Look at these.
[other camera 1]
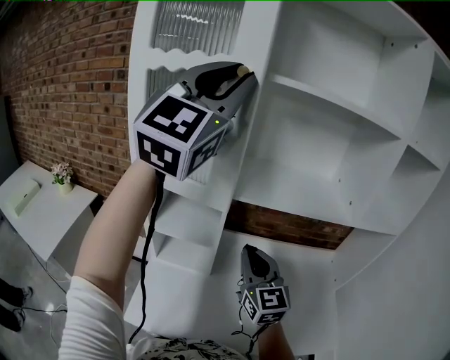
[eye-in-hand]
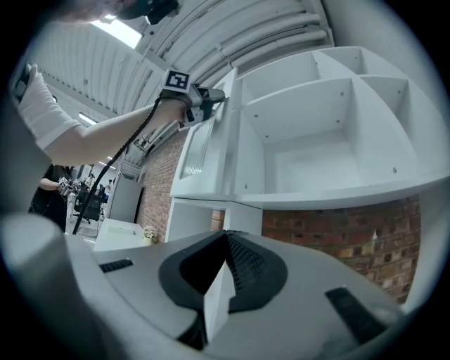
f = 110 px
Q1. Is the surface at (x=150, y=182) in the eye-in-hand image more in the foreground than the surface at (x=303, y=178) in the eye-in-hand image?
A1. No

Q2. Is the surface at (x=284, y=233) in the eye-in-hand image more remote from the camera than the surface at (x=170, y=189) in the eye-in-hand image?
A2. No

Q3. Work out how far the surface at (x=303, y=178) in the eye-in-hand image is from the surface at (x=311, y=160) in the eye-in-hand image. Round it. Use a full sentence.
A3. The segment joining the surface at (x=303, y=178) in the eye-in-hand image and the surface at (x=311, y=160) in the eye-in-hand image has a length of 8 centimeters.

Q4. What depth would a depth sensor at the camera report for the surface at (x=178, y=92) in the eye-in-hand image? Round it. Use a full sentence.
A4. The surface at (x=178, y=92) in the eye-in-hand image lies at roughly 21 centimeters from the camera.

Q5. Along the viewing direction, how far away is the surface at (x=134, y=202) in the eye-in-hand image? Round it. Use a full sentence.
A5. Looking through the camera, the surface at (x=134, y=202) in the eye-in-hand image is about 168 centimeters away.

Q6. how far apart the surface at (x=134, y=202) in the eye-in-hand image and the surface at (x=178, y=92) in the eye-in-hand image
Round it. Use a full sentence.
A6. The estimated distance from the surface at (x=178, y=92) in the eye-in-hand image to the surface at (x=134, y=202) in the eye-in-hand image is 235 centimeters.

